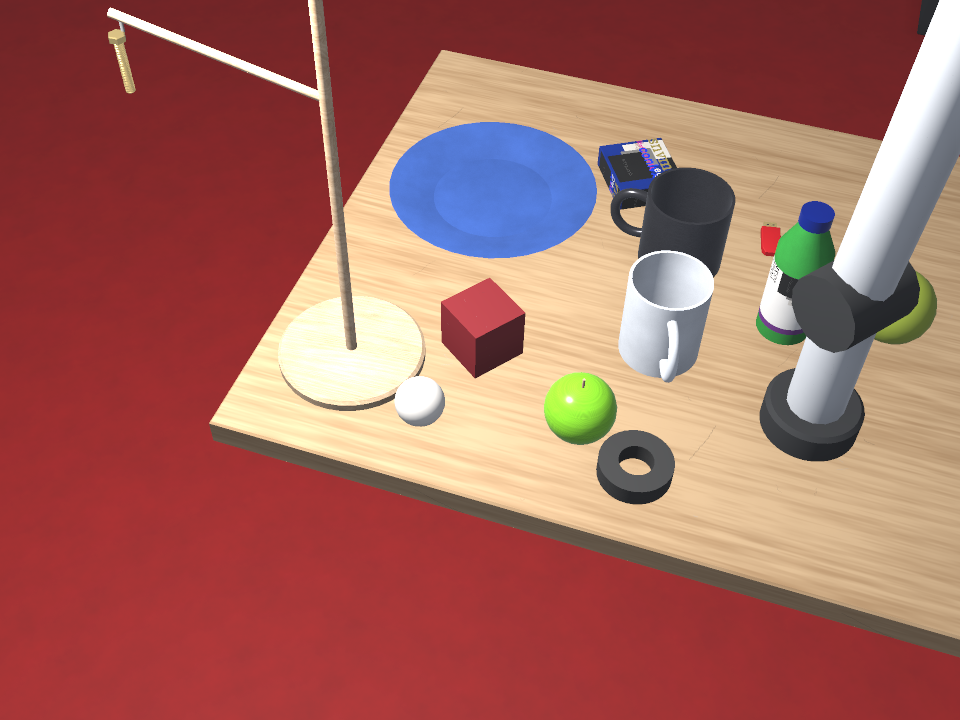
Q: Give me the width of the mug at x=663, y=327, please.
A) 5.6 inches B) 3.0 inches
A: B) 3.0 inches
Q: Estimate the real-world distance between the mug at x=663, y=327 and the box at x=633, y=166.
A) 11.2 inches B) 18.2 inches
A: A) 11.2 inches
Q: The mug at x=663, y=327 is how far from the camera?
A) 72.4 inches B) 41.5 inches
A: B) 41.5 inches
